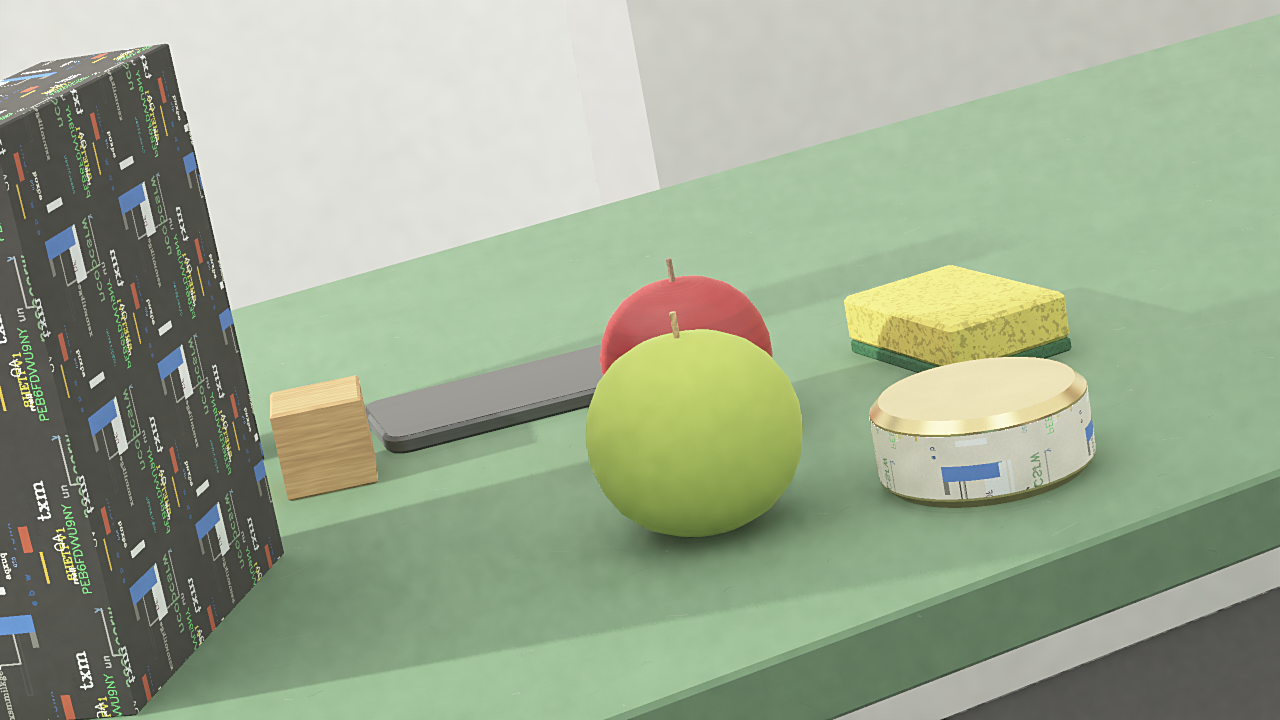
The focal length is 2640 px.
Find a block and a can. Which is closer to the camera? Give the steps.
Block: pixel (323, 438), depth ~ 115.6 cm
Can: pixel (982, 432), depth ~ 98.6 cm
Compare the depths: 98.6 < 115.6
Closer: can
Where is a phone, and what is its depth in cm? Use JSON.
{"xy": [486, 402], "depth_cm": 122.9}
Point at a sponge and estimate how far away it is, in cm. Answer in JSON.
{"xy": [956, 320], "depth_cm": 115.1}
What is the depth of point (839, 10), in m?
2.762
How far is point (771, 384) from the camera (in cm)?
99.7
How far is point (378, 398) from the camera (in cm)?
130.2
